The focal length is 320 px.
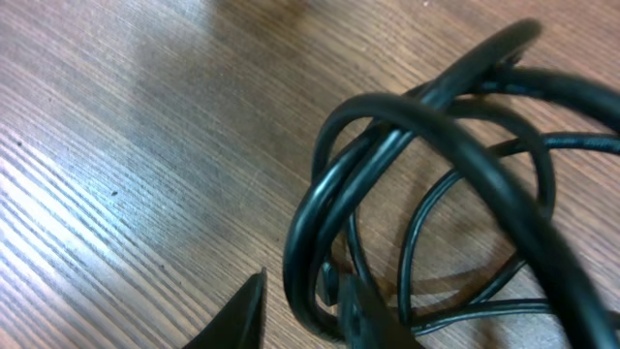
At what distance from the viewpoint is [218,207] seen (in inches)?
6.02

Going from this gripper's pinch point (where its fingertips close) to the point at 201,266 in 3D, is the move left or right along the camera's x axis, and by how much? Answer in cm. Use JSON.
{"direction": "left", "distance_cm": 5.2}

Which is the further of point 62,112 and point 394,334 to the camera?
point 62,112

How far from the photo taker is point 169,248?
15.7cm

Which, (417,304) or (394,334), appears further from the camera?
(417,304)

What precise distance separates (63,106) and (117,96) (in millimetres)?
31

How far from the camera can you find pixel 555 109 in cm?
13.3

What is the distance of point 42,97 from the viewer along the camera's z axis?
16.3 cm

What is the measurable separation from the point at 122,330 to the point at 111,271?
31mm

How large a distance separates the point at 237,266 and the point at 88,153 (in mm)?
97

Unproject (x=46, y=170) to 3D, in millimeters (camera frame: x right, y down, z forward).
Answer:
(-138, -2, 164)

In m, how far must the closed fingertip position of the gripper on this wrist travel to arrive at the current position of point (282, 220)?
0.057

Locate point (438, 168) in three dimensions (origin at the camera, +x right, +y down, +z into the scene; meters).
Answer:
(0.059, -0.003, 0.140)

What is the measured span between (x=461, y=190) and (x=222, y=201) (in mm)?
111

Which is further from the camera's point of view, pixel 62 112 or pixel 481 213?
pixel 62 112

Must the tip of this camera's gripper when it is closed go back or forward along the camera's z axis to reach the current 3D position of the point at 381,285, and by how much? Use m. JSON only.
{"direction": "forward", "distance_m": 0.050}

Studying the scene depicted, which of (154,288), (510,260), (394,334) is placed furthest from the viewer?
(154,288)

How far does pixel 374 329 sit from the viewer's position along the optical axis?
0.066 m

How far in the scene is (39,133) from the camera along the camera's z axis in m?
0.164

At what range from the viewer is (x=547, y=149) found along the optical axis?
0.125 m

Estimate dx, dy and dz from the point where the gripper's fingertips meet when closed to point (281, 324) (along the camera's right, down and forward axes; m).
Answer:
(-0.012, 0.038, 0.056)

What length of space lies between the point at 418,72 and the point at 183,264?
144 mm

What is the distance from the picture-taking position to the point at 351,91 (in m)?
0.144

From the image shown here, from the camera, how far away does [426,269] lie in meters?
0.142

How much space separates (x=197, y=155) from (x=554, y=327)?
179 millimetres

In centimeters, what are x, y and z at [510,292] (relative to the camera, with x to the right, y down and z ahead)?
(9.0, 5.2, 13.7)

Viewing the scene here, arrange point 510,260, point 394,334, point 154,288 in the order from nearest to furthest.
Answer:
point 394,334, point 510,260, point 154,288
